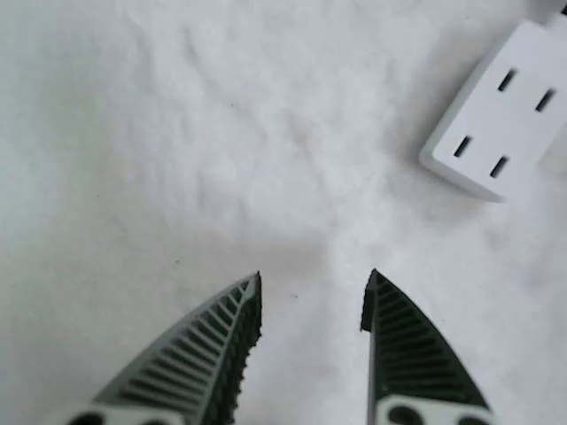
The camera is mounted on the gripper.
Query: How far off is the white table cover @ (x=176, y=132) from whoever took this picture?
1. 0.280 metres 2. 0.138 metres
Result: 2
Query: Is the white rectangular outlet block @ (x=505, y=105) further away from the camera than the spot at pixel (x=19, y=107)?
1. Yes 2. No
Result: 2
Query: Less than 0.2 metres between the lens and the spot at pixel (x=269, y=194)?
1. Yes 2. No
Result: 1
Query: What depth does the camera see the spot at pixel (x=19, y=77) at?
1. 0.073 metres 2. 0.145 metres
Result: 2
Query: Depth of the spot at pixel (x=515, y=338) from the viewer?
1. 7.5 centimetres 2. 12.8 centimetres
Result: 2
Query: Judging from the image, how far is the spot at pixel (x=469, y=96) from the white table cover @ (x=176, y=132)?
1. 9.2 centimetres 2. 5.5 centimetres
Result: 1
